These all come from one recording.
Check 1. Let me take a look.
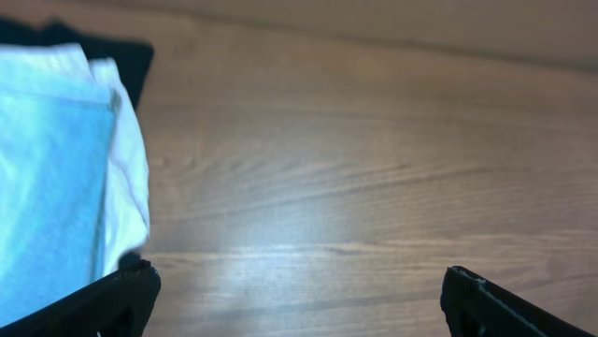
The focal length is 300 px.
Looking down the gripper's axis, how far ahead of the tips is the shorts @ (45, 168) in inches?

roughly 7.9 inches

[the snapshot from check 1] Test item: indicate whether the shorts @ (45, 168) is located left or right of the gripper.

left

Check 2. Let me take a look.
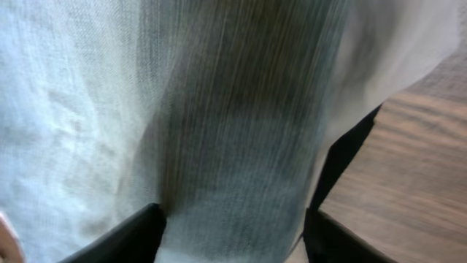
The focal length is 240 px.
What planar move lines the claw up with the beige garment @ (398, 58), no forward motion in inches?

right by 2.4 inches; up by 2.3 inches

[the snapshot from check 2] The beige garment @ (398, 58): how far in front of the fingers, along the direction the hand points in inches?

roughly 0.7 inches

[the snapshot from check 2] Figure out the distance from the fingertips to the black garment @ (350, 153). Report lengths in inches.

roughly 3.4 inches

